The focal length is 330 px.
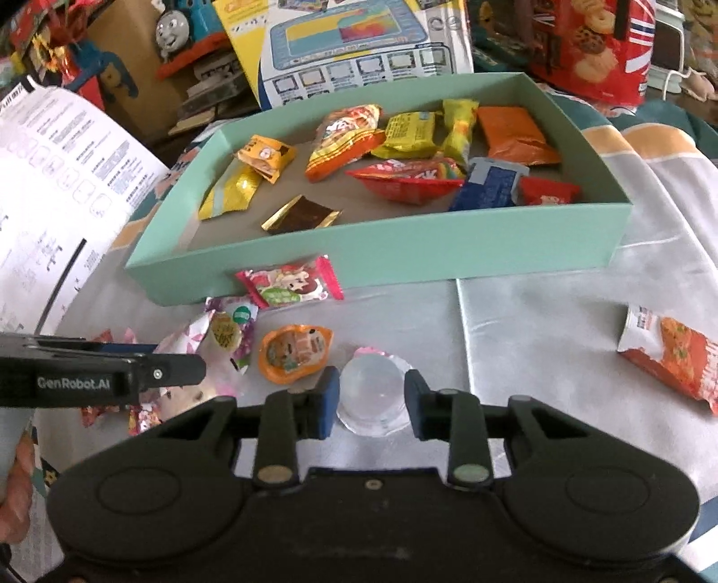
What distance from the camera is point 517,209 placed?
0.17 metres

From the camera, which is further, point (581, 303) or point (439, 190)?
point (439, 190)

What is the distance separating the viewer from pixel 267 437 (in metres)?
0.07

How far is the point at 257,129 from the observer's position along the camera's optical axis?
36.8cm

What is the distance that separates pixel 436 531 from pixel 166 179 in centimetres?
60.3

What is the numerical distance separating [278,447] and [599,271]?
0.747 feet

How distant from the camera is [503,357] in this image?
0.593 ft

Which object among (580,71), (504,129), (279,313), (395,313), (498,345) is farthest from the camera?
(580,71)

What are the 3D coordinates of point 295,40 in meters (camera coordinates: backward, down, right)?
(-0.332, -0.333, -0.100)

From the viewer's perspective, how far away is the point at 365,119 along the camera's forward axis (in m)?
0.31

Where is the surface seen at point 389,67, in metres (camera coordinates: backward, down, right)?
(-0.365, -0.301, 0.023)

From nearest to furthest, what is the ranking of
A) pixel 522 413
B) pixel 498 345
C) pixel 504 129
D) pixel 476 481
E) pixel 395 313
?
pixel 476 481 < pixel 522 413 < pixel 498 345 < pixel 395 313 < pixel 504 129

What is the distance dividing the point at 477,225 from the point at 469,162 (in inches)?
4.95

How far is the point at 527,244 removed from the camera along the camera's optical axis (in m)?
0.19

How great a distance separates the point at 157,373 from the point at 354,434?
11.1cm

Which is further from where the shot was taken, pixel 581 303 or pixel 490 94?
pixel 490 94

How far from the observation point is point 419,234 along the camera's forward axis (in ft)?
0.62

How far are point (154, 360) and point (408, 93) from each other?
353 millimetres

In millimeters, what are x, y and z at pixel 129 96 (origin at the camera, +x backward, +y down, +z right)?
(-547, -495, -602)

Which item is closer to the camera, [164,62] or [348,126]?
[348,126]

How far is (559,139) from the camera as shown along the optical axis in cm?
24.0

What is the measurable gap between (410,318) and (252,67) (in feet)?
1.37

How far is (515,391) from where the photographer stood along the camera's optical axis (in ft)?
0.55
